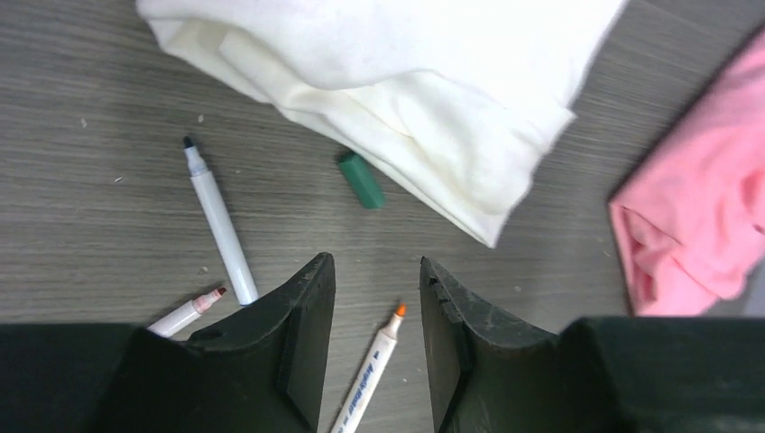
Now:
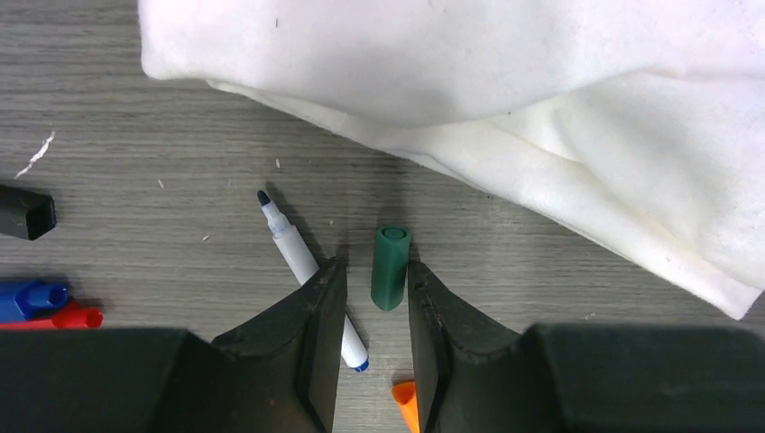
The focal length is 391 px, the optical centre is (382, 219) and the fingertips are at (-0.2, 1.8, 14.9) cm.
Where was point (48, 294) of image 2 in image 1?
out of view
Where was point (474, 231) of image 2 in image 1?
[342, 186]
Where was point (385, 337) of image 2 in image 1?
[272, 280]
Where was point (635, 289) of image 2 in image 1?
[440, 235]
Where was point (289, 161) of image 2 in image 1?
[210, 117]
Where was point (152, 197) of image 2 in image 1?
[69, 134]
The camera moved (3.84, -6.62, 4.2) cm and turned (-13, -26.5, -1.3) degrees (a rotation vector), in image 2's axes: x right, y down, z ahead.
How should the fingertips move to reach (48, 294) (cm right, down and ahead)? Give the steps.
Same point in image 1: out of view, so can't triangulate
Depth ≈ 14.8 cm
Right of the camera ≈ -12.8 cm
Down from the camera ≈ 2.9 cm
Offset = (right, down, depth) − fingertips = (-12.8, 2.9, 14.8) − (-0.2, 1.8, 14.9) = (-12.6, 1.1, -0.1) cm
Between the fingers? no
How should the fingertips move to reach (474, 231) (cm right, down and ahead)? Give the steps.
Same point in image 1: (342, 186)
Lens distortion: small
With the camera's turn undone = (342, 186) rotated by (13, 26.5, 1.3) degrees = (535, 87)
Parallax in y = 87 − 231 = -144 px
Pixels from centre = 87 − 219 = -132 px
Depth = (focal length × move down − pixels from centre × move ahead) / parallax = (391 × (-6.62) − (-132) × 4.2) / (-144) = (-2588.42 − (-554.4)) / (-144) = -2034.02 / (-144) = 14.1 cm
Right of the camera = (x − centre x) × depth / focal length = (474 − 382) × 14.1 / 391 = 3.3 cm
Down from the camera = (y − centre y) × depth / focal length = (231 − 219) × 14.1 / 391 = 0.4 cm
Offset = (right, down, depth) − fingertips = (3.3, 0.4, 14.1) − (-0.2, 1.8, 14.9) = (3.5, -1.4, -0.8) cm
Between the fingers? maybe
